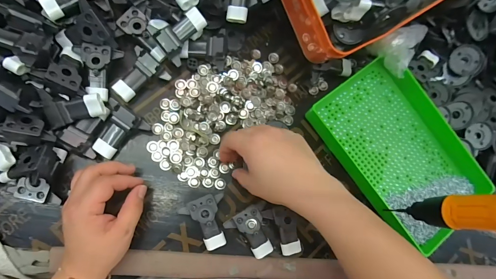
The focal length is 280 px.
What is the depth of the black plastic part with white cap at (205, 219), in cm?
34.7
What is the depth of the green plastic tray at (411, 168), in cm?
38.6
